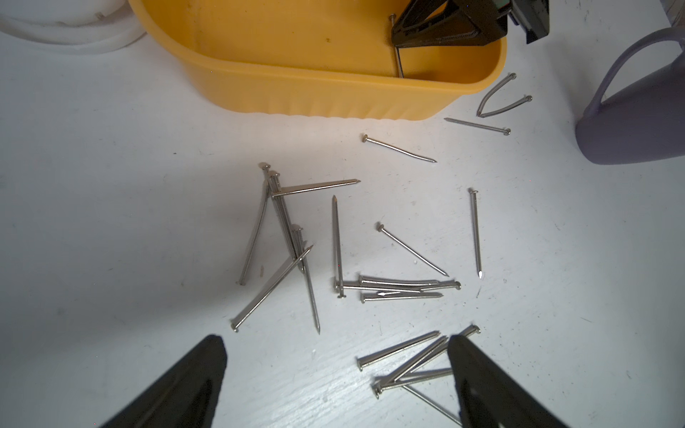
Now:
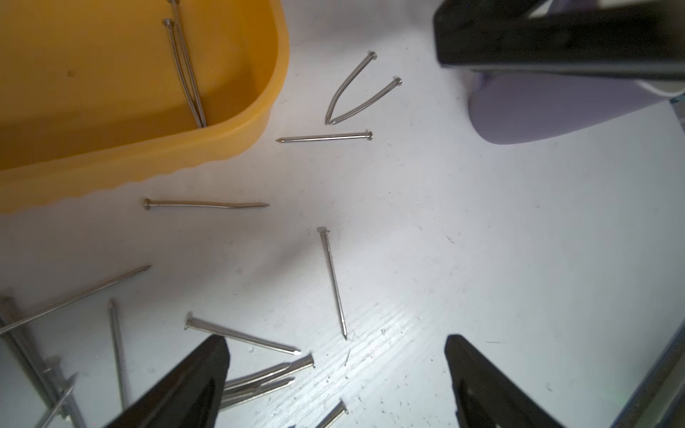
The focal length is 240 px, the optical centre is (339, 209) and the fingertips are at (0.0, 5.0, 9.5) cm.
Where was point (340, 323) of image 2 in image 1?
[478, 264]
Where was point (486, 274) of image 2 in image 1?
[582, 262]
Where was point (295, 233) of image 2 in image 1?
[450, 187]
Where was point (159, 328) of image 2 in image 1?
[360, 226]
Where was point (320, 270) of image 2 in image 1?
[465, 219]
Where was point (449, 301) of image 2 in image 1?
[554, 274]
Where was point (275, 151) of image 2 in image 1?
[442, 126]
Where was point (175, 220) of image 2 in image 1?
[377, 155]
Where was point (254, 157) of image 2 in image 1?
[428, 126]
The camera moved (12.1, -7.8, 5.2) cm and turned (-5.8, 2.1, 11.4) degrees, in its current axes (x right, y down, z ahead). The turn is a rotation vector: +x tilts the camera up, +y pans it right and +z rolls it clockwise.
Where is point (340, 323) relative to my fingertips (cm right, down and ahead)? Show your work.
In image 1: (478, 264)
Lens distortion: small
Without the rotation = (478, 264) rotated by (5.8, -2.1, -11.4) degrees = (470, 212)
Disparity in x = 470 - 340 = 130 px
Pixels from centre = 470 - 339 = 131 px
Depth = (focal length * move right - pixels from centre * move ahead) / disparity = (240 * 12.1 - 131 * 5.2) / 130 = (2904 - 681.2) / 130 = 2222.8 / 130 = 17.1 cm
Right of the camera ~ 0.1 cm
Down from the camera ~ 7.6 cm
From the fingertips = (right, down, depth) - fingertips = (0.1, 7.6, 17.1) - (0.0, 5.0, 9.5) = (0.1, 2.6, 7.6) cm
Between the fingers? no
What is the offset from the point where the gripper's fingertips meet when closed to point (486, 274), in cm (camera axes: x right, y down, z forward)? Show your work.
In image 1: (582, 262)
Lens distortion: small
Without the rotation = (582, 262) rotated by (5.8, -2.1, -11.4) degrees = (566, 190)
Disparity in y = 190 - 274 = -84 px
Pixels from centre = 190 - 209 = -19 px
Depth = (focal length * move down - pixels from centre * move ahead) / disparity = (240 * (-7.8) - (-19) * 5.2) / (-84) = (-1872 - (-98.8)) / (-84) = -1773.2 / (-84) = 21.1 cm
Right of the camera ~ 12.9 cm
Down from the camera ~ 5.3 cm
From the fingertips = (right, down, depth) - fingertips = (12.9, 5.3, 21.1) - (0.0, 5.0, 9.5) = (12.9, 0.3, 11.6) cm
Between the fingers? no
